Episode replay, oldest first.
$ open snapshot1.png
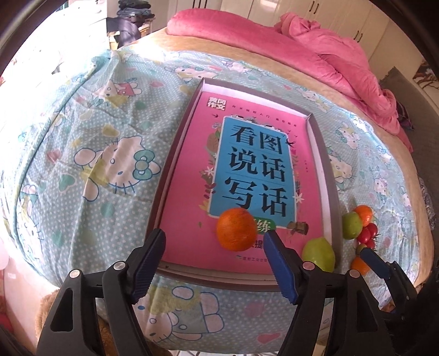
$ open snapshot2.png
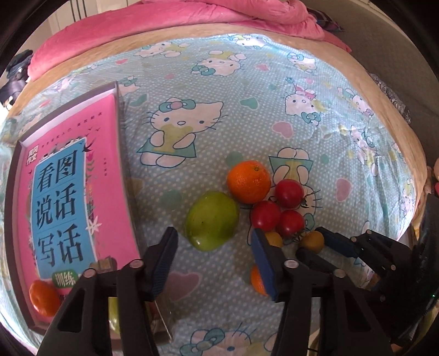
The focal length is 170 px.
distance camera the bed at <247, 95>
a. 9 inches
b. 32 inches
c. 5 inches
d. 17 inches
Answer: a
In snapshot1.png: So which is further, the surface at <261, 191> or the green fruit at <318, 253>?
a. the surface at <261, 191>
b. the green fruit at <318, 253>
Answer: a
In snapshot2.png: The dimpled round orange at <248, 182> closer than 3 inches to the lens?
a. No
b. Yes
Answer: a
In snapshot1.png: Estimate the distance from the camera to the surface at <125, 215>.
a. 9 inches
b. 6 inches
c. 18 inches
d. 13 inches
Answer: b
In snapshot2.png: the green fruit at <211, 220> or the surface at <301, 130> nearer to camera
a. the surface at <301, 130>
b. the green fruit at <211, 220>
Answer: b
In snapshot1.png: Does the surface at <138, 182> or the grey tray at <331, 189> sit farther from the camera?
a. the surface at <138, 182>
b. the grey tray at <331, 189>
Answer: b
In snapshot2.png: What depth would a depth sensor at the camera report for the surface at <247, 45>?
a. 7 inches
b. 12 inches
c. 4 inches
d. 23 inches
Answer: b
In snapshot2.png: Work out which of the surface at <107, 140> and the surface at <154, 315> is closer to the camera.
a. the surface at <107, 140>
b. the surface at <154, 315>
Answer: b
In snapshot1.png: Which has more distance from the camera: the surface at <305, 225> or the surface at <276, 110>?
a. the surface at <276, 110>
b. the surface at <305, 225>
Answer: a
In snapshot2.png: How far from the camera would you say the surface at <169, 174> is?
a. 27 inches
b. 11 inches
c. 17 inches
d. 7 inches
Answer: d
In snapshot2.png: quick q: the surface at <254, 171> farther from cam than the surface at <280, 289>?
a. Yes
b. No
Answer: a
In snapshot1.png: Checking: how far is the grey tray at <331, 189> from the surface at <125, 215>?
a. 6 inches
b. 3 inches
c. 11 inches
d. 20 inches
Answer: c
